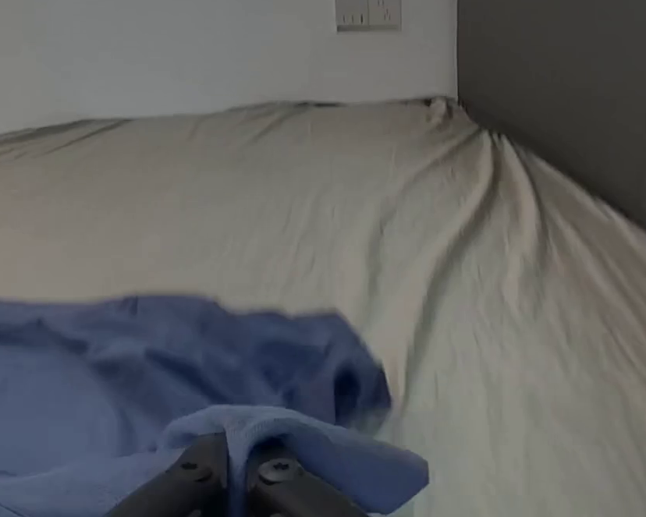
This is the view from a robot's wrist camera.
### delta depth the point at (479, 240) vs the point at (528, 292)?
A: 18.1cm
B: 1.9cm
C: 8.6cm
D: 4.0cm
C: 8.6cm

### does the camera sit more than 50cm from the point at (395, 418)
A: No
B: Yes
A: No

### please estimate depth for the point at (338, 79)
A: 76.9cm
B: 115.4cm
B: 115.4cm

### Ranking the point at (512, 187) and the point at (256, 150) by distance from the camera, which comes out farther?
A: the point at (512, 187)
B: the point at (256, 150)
B: the point at (256, 150)

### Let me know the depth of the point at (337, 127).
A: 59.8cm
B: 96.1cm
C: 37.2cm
B: 96.1cm

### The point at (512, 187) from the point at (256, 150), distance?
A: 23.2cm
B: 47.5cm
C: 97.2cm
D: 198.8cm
B: 47.5cm

